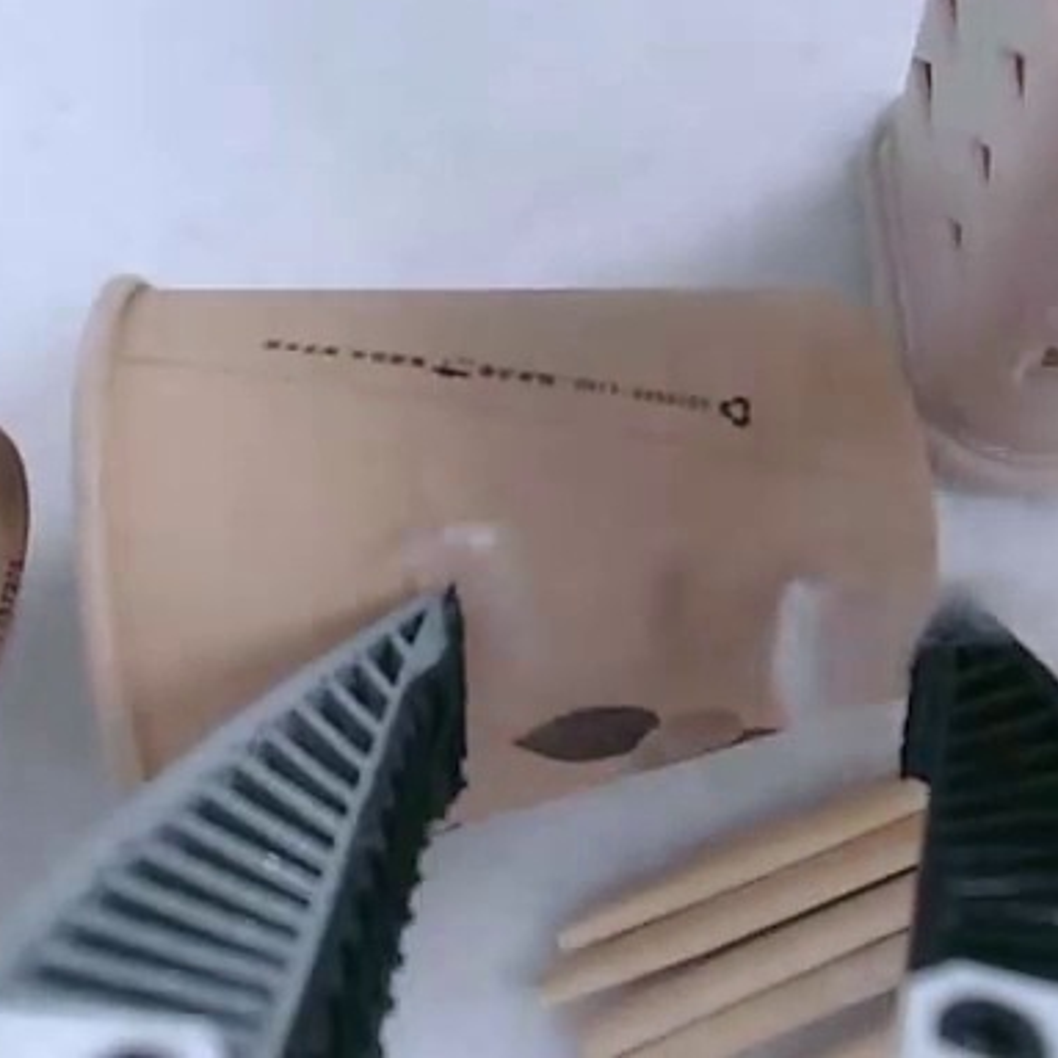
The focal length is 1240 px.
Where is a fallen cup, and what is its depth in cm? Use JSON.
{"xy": [476, 476], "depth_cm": 12.5}
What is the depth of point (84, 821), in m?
0.174
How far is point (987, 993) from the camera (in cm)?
7.7
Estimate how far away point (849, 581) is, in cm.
12.9
